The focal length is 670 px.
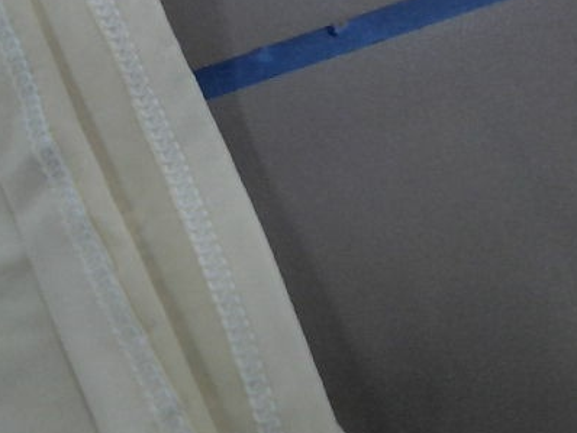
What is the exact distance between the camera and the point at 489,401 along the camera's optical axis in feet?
0.538

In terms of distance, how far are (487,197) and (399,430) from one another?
2.46 inches

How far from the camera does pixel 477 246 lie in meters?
0.171

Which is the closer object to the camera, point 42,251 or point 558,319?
point 558,319

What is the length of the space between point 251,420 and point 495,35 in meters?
0.121

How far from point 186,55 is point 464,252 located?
3.81 inches

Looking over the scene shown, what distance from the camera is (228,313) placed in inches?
6.77

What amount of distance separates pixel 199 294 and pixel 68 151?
0.180ft

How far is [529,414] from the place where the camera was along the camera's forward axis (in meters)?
0.161

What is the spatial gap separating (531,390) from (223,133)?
104mm

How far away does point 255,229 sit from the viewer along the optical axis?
17.4 cm

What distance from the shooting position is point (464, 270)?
0.171 meters

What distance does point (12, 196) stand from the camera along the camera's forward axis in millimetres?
188

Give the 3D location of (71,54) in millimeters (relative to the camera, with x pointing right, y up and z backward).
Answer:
(-62, 47, -192)

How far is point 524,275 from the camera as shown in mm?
168

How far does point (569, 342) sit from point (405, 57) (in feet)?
0.283

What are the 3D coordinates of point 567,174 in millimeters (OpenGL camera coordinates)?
(73, 11, -172)

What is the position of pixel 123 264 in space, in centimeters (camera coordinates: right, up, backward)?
(-4.3, -1.2, -18.0)

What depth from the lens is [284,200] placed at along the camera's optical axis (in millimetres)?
182
